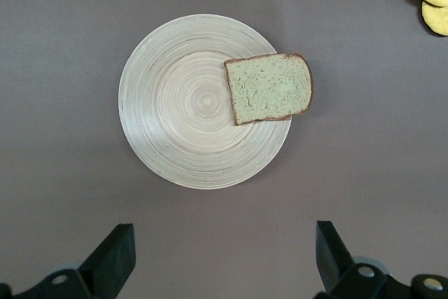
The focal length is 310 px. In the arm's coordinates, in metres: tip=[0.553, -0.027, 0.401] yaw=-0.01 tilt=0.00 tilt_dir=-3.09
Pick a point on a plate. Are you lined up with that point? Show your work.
Plate: at (181, 132)
Where the gripper would land: (241, 127)
Error right in the image ≈ -0.111 m
Error up in the image ≈ -0.007 m
Image right, in the arm's axes = (cos(yaw), sin(yaw)) = (cos(-0.01), sin(-0.01)) = (1.000, -0.010)
Image up, in the arm's axes = (-sin(yaw), cos(yaw)) = (0.010, 1.000)
Move = error right × image right + error up × image up = -0.111 × (1.000, -0.010) + (-0.007) × (0.010, 1.000) = (-0.111, -0.006) m
New position = tip + move = (0.553, -0.027) + (-0.111, -0.006) = (0.442, -0.033) m
Distance to move = √((-0.111)² + (-0.006)²) = 0.111 m
Lined up (within 0.02 m)? 0.111 ≥ 0.02, so no
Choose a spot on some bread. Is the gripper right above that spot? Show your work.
Bread: at (271, 85)
Where the gripper would land: (241, 127)
Error right in the image ≈ 0.051 m
Error up in the image ≈ 0.075 m
Image right, in the arm's axes = (cos(yaw), sin(yaw)) = (cos(-0.01), sin(-0.01)) = (1.000, -0.010)
Image up, in the arm's axes = (-sin(yaw), cos(yaw)) = (0.010, 1.000)
Move = error right × image right + error up × image up = 0.051 × (1.000, -0.010) + 0.075 × (0.010, 1.000) = (0.052, 0.074) m
New position = tip + move = (0.553, -0.027) + (0.052, 0.074) = (0.605, 0.047) m
Distance to move = √(0.052² + 0.074²) = 0.090 m
Lined up (within 0.02 m)? 0.090 ≥ 0.02, so no
